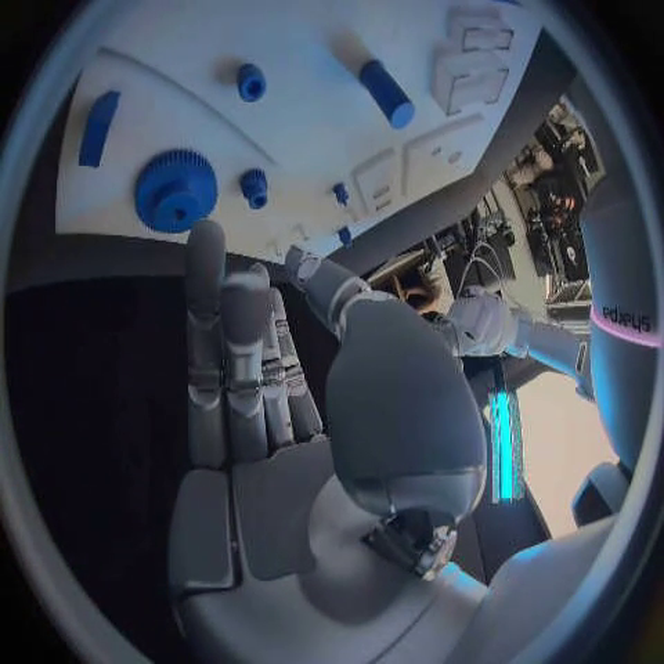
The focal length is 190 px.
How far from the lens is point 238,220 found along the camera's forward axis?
0.174 metres

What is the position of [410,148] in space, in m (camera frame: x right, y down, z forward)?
(0.096, -0.170, 0.162)

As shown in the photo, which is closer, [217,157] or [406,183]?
[217,157]

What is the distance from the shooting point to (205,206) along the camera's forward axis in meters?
0.113

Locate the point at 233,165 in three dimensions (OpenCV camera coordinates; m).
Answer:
(-0.072, -0.103, 0.112)

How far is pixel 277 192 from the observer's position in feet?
0.543

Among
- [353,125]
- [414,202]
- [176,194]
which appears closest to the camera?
[176,194]

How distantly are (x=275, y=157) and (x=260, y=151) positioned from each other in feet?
0.050

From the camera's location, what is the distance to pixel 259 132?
97mm

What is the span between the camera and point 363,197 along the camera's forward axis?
0.229 m

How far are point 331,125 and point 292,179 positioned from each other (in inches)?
2.29

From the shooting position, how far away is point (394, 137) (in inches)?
5.81

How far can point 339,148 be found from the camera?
0.142m

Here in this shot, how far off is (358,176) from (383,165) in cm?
3.2

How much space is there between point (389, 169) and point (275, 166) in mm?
140

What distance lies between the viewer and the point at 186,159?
79mm

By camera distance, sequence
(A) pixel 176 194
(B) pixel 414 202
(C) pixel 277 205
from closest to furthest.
(A) pixel 176 194, (C) pixel 277 205, (B) pixel 414 202

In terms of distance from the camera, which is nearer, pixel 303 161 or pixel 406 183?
pixel 303 161

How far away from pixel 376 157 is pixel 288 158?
0.104 meters

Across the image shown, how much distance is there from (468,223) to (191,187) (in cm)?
92.5

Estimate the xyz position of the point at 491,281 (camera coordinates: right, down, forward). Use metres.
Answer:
(1.278, -0.318, 1.093)

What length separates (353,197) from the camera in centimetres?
22.8

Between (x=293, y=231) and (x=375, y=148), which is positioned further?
(x=293, y=231)
